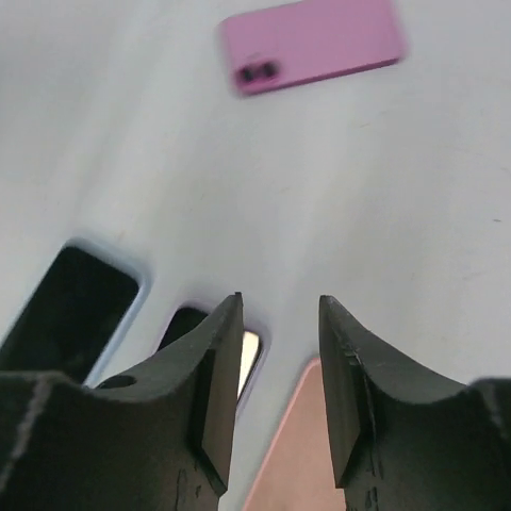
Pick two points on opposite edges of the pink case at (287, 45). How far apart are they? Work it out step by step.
True size ≈ 14.4 cm
Edges: (228, 58), (397, 21)
Apparent size = sqrt((397 - 228)^2 + (58 - 21)^2) = 173 px
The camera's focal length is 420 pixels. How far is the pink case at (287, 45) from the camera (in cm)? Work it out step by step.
Depth = focal length * true size / apparent size = 420 * 14.4 / 173 = 35.0 cm
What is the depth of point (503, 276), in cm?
31.7
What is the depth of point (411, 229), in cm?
32.2
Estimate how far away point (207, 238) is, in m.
0.320
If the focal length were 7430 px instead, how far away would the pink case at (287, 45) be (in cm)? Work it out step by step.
Depth = focal length * true size / apparent size = 7430 * 14.4 / 173 = 618.5 cm
